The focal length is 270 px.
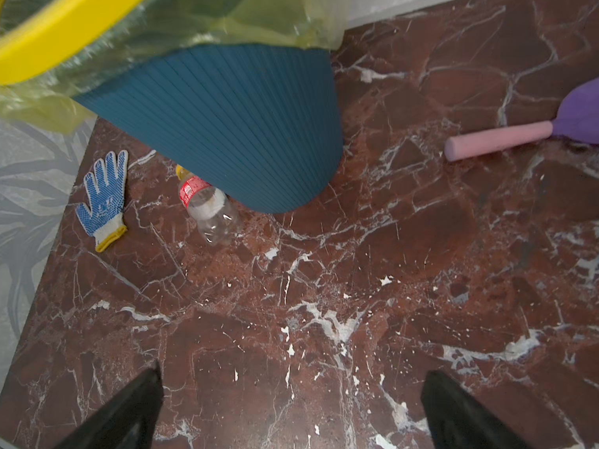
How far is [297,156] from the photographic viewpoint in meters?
0.291

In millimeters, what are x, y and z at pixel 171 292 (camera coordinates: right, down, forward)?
(-207, 103, 420)

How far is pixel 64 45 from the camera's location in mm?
118

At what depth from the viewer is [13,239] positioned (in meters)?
0.565

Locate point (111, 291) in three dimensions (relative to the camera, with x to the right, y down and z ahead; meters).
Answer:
(-0.342, 0.113, 0.466)

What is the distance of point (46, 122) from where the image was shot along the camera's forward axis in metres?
0.194

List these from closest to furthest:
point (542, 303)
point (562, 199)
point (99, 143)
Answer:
point (542, 303), point (562, 199), point (99, 143)

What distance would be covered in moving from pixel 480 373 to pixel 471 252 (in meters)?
0.114

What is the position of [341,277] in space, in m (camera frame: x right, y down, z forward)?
(0.052, 0.063, 0.339)

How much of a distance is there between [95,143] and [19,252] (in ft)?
0.939

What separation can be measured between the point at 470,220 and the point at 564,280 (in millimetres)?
94

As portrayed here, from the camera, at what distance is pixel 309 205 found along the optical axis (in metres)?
0.385

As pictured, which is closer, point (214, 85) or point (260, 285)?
point (214, 85)

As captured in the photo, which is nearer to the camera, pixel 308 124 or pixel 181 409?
pixel 308 124

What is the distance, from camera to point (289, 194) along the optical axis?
34.6 centimetres

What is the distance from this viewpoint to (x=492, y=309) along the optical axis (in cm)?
27.9

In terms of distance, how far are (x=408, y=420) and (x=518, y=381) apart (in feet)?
0.354

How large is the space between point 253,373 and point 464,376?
0.237 meters

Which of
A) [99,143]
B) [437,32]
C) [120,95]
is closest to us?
[120,95]

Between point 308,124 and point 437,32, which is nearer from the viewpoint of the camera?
point 308,124

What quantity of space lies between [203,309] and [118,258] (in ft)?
0.744

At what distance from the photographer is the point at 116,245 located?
1.633ft

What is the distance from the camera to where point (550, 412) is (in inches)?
9.54
